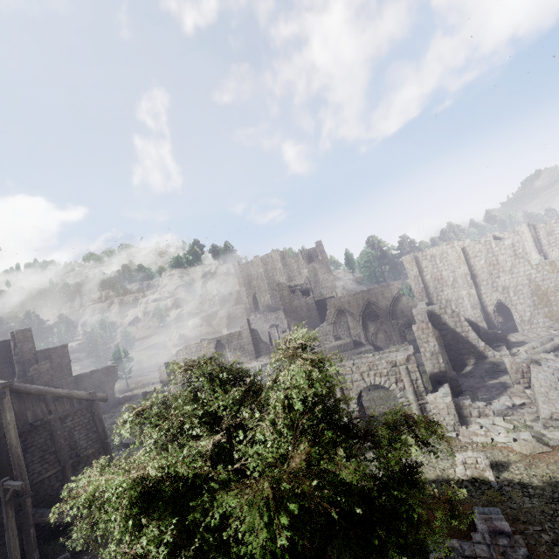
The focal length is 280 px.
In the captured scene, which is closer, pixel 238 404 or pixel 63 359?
pixel 238 404

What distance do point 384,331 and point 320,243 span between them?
31.9 m

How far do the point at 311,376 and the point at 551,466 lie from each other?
46.3 ft

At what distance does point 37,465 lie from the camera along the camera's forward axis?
1586 centimetres

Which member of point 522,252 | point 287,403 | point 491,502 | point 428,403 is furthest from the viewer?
point 522,252

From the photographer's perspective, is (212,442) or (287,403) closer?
(287,403)

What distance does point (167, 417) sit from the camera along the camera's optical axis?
761 centimetres

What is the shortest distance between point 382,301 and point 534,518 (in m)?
28.2

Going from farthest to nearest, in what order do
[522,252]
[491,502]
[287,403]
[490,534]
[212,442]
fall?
[522,252], [491,502], [490,534], [212,442], [287,403]

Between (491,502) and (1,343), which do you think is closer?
(491,502)

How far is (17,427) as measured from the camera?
51.5 feet

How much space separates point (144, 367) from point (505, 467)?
2749 inches

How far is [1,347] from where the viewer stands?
31.1m

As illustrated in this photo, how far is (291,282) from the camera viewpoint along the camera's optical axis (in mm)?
56625

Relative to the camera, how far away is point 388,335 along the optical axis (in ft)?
121

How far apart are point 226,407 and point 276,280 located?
5333cm

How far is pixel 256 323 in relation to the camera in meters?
57.4

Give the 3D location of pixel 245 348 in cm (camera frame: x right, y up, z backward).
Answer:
(-490, -999, -4072)

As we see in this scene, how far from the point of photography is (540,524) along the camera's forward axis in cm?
959

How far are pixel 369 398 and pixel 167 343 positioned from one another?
65.7m

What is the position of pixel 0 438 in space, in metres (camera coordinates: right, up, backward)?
(-14.86, -8.49, -14.88)

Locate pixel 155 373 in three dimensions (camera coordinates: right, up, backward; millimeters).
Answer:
(-27289, -20587, -61281)

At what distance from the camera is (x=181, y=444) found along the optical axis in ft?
25.6
